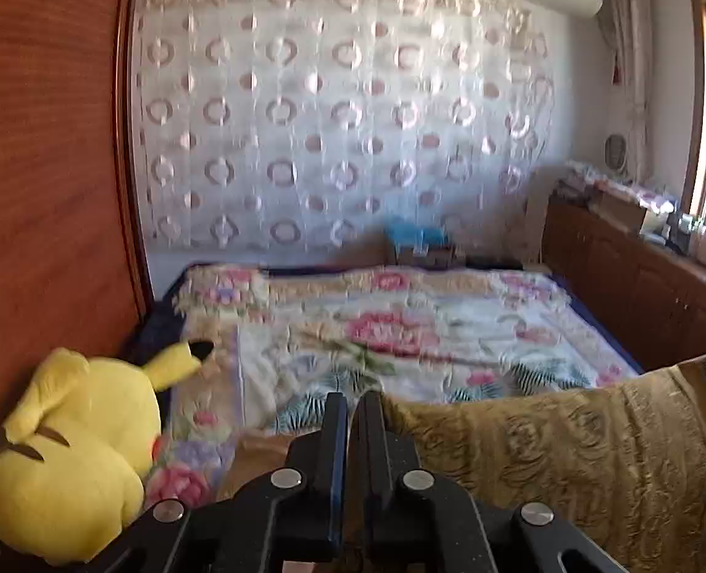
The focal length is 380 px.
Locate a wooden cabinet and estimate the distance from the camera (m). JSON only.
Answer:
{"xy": [642, 280], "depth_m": 1.341}

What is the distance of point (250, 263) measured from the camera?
6.325 ft

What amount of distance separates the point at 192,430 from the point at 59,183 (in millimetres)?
550

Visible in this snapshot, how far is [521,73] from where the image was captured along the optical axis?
1666mm

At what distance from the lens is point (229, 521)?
6.2cm

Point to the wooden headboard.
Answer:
(6, 145)

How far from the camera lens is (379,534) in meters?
0.06

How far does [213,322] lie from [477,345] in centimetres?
71.3

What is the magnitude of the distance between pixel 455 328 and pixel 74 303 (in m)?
0.98

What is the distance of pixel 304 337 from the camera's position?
3.220ft

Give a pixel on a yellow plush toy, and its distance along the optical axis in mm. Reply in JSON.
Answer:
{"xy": [74, 453], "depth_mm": 345}

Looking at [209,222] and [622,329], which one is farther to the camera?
[209,222]

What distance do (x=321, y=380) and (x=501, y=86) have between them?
1751 mm

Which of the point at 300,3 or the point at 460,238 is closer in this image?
the point at 300,3

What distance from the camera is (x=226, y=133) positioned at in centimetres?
164.8

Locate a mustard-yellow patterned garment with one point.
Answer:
(642, 465)

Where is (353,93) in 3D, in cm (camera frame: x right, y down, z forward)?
(0.0, -92.6, 166.2)

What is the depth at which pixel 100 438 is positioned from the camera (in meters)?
0.40

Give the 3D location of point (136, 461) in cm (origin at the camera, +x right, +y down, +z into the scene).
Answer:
(-29.9, 23.4, 42.2)

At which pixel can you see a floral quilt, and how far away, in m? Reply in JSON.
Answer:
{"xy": [413, 330], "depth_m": 1.039}

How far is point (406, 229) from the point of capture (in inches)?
75.01

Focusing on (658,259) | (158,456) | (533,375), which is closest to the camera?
(158,456)
